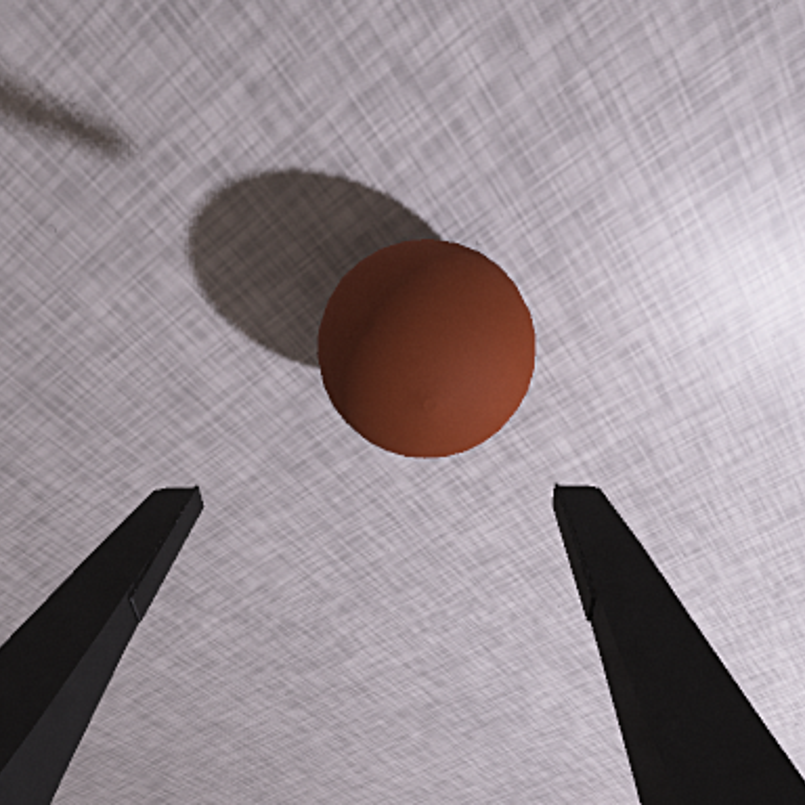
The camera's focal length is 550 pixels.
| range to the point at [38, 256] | 187 mm |
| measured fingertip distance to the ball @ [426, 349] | 52 mm |
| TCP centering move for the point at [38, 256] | 124 mm to the left; 13 mm up |
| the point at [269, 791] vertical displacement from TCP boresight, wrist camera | 347 mm down |
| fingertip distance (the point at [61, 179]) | 158 mm |
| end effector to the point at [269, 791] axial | 118 mm |
